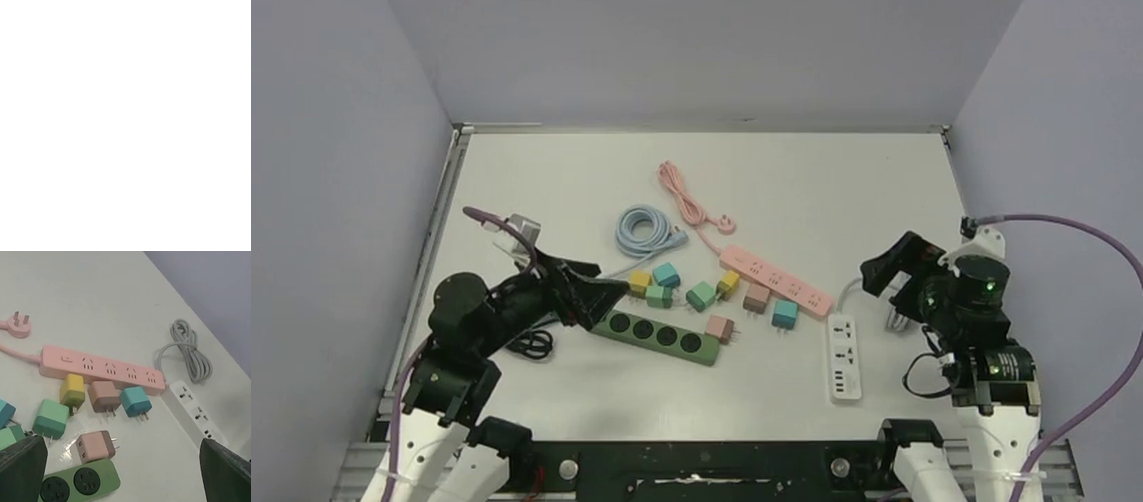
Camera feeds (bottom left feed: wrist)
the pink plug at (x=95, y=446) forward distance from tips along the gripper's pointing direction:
146mm
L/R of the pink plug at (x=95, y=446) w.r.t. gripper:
left
